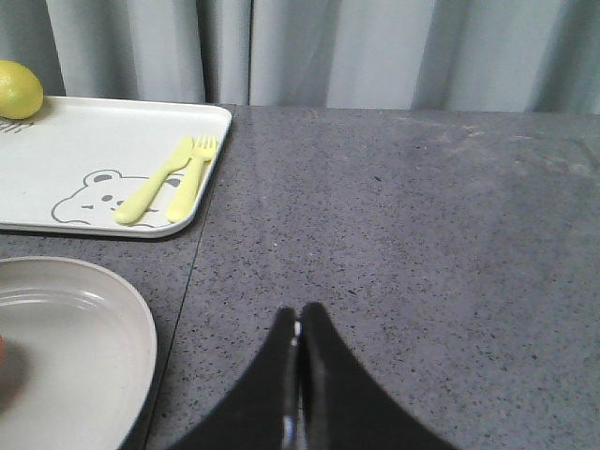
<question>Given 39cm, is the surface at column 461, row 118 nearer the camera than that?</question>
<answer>no</answer>
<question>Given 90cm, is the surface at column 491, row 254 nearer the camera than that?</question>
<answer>yes</answer>
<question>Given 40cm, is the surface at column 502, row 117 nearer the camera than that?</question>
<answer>no</answer>
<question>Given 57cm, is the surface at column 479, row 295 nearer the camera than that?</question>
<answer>yes</answer>
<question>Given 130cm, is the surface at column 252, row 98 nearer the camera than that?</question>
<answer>yes</answer>
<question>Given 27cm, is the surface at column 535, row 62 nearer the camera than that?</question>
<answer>no</answer>
